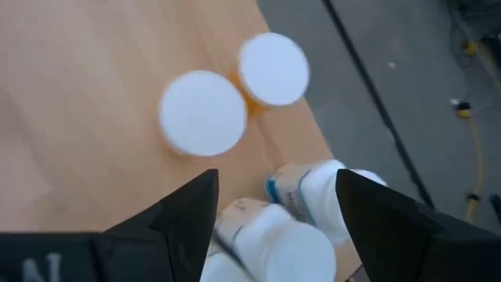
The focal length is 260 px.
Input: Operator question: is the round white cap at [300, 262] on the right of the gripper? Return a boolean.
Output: true
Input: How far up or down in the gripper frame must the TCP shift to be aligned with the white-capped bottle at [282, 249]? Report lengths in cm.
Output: 3.4 centimetres down
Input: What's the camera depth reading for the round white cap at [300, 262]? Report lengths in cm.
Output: approx. 12.2 centimetres
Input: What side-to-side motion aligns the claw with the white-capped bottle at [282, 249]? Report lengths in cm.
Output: 0.5 centimetres to the right
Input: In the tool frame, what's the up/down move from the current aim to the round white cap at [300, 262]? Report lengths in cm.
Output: 4.1 centimetres down
